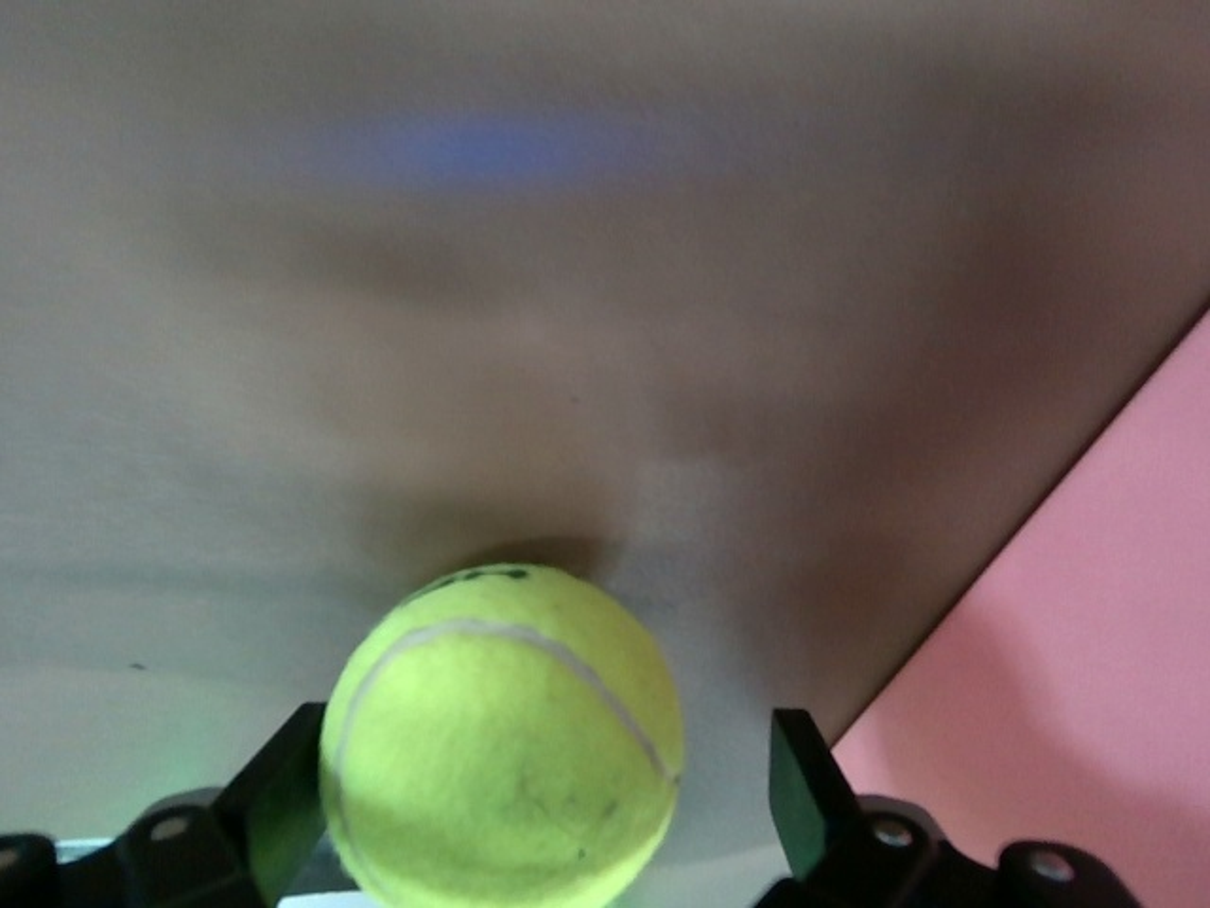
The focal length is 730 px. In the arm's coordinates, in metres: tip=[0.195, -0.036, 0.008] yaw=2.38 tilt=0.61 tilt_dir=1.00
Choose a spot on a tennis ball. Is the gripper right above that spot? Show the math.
Tennis ball: pixel (503, 734)
Spot straight below the gripper: (555, 670)
Gap right in the image ≈ -0.010 m
Gap up in the image ≈ 0.043 m (measured in the arm's xy plane; from this camera angle, the point appears below the landing spot)
Image right, in the arm's axes = (cos(yaw), sin(yaw)) = (cos(2.38), sin(2.38)) = (-0.724, 0.690)
Image up, in the arm's axes = (-sin(yaw), cos(yaw)) = (-0.690, -0.724)
Move = gap right · image right + gap up · image up = -0.010 · (-0.724, 0.690) + 0.043 · (-0.690, -0.724) = (-0.022, -0.038) m
Target = tip + move = (0.195, -0.036) + (-0.022, -0.038) = (0.173, -0.074) m
Distance to move = √((-0.022)² + (-0.038)²) = 0.044 m
Lined up (within 0.02 m)? 0.044 ≥ 0.02, so no
